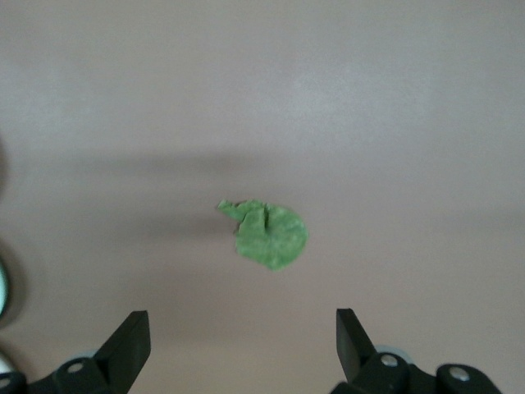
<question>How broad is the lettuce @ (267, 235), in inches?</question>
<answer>3.7 in.</answer>
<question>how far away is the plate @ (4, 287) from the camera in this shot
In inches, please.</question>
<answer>20.1 in.</answer>
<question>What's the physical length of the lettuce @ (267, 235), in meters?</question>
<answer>0.142 m.</answer>
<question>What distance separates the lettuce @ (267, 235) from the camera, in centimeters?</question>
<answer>49.4 cm.</answer>
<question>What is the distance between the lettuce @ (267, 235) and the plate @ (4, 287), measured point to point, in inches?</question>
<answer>17.2 in.</answer>
